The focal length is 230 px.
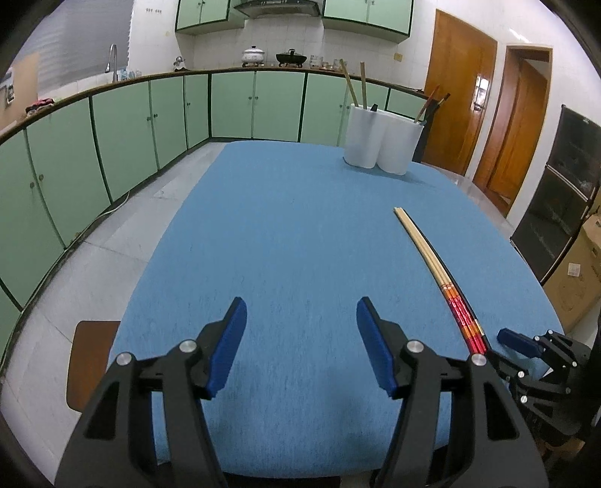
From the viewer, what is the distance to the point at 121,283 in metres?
0.725

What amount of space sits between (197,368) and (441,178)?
622 millimetres

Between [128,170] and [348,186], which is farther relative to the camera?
[128,170]

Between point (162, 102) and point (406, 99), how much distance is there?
1980 millimetres

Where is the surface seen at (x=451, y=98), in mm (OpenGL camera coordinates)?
(1715, 1699, -1818)

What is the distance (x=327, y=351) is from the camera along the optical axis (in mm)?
155

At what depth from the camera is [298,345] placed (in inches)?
6.18

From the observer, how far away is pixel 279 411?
118 mm

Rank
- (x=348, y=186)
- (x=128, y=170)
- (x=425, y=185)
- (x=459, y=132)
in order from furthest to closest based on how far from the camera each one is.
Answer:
1. (x=459, y=132)
2. (x=128, y=170)
3. (x=425, y=185)
4. (x=348, y=186)

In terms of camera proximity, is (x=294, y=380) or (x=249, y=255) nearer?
(x=294, y=380)

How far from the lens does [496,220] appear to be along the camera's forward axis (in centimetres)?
157.3

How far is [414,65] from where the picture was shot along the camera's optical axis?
169.1 cm

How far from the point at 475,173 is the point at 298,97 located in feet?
7.742

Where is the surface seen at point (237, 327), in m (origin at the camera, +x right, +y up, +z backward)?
(-0.029, -0.037, -0.097)

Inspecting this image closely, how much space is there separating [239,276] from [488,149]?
3.205 meters

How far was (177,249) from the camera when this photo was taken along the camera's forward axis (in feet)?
0.707

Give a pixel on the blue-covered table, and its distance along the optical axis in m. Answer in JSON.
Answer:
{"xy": [301, 225], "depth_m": 0.266}

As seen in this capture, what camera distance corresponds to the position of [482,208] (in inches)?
66.27
